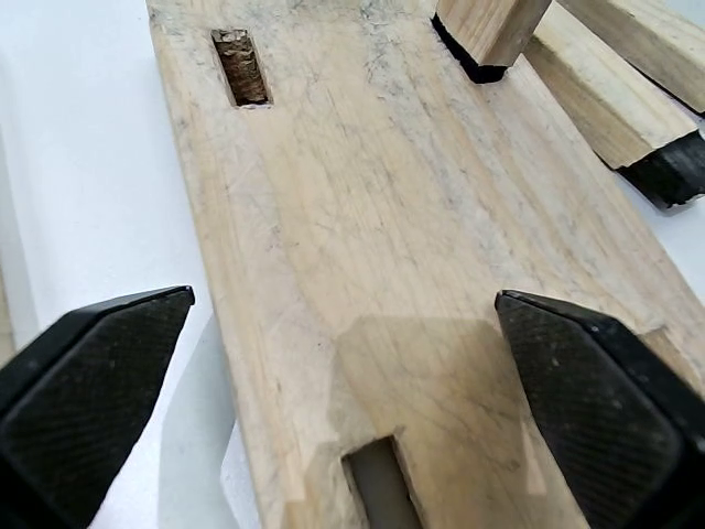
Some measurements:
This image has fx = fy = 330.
Q: Report the depth value at pixel (658,100).
A: From the look of it, pixel (658,100) is 6.5 inches from the camera.
Q: Which lies at a shorter distance from the camera: pixel (607,300) or pixel (465,477)?
A: Between pixel (607,300) and pixel (465,477), the lens is nearest to pixel (465,477).
Q: How far off is pixel (46,183) from whoever took this picture?
A: The range from the camera to pixel (46,183) is 4.7 inches.
Q: How much farther away does pixel (264,247) sit than pixel (264,472)?
A: The camera's distance to pixel (264,247) is greater than its distance to pixel (264,472) by 0.9 inches.
Q: distance camera pixel (303,151)
A: From the viewpoint of this photo, pixel (303,151) is 4.3 inches away.
Q: Can you estimate how far pixel (658,100) is from pixel (264,247)?
A: Measured point to point, pixel (264,247) and pixel (658,100) are 8.2 inches apart.
Q: Roughly how far is pixel (607,300) from pixel (303,151) in the actual scene?
A: The distance from pixel (607,300) to pixel (303,151) is 4.4 inches.
Q: what is distance between pixel (264,472) and pixel (46,183)
A: From pixel (264,472) to pixel (46,183) it is 5.1 inches.
